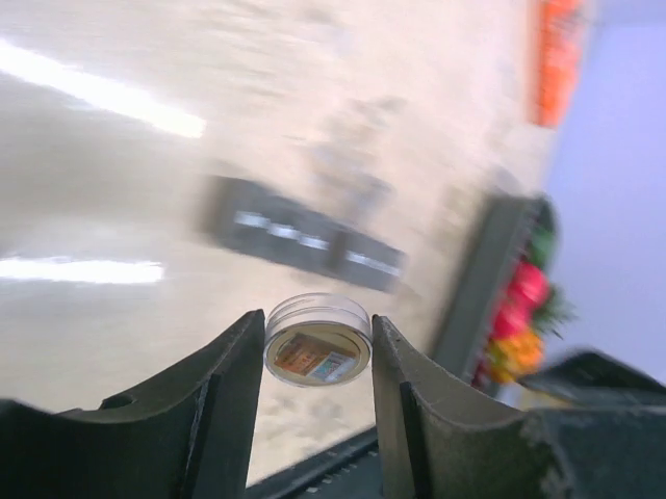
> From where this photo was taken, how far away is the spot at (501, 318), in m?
0.576 m from the camera.
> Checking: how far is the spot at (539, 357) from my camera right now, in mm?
Somewhere near 629 mm.
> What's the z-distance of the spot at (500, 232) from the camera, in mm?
Its depth is about 529 mm.
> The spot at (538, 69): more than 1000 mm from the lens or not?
No
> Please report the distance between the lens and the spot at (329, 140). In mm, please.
286 mm, roughly.
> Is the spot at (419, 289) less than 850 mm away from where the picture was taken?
Yes
